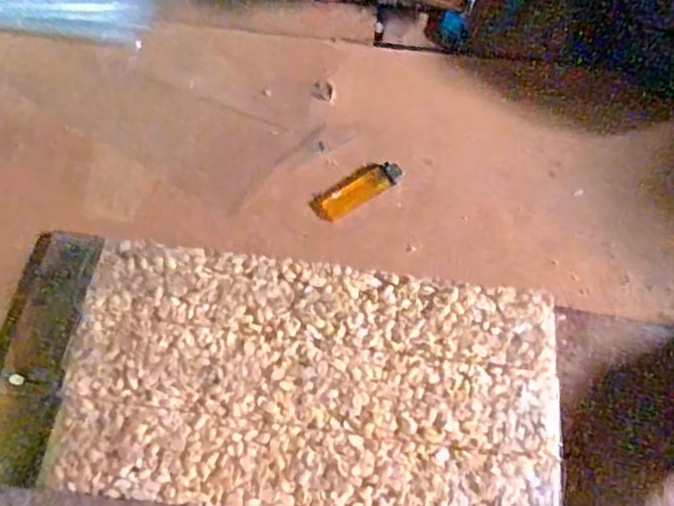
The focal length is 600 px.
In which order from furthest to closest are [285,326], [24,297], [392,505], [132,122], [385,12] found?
[385,12] > [132,122] > [24,297] > [285,326] > [392,505]

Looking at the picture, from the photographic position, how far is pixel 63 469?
16.88 inches

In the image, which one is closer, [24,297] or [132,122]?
[24,297]

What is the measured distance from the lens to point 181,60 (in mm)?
591

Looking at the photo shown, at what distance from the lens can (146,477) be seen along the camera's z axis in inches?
16.67

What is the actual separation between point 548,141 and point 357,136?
18.6 centimetres

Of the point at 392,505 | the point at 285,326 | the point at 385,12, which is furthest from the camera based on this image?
the point at 385,12

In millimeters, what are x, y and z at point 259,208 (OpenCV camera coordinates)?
(-70, -40, 547)

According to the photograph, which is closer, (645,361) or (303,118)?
(645,361)

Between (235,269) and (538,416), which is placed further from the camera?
(235,269)

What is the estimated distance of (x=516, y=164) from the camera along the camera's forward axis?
562 millimetres

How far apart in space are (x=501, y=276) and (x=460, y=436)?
0.513ft

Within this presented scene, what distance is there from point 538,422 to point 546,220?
19.3 cm

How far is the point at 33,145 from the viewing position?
1.918 feet

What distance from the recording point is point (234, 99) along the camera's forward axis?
580 mm

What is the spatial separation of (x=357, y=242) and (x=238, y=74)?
0.209 m

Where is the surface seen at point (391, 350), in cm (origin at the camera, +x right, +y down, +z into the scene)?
(4.2, 7.5, 45.6)

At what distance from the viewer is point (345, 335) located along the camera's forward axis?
45.9cm

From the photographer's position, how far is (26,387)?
48.6cm

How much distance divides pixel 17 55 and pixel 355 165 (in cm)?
35.3

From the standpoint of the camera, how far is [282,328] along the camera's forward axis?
18.24 inches

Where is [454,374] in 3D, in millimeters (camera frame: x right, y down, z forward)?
(89, 92, 447)

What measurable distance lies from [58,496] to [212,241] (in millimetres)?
231
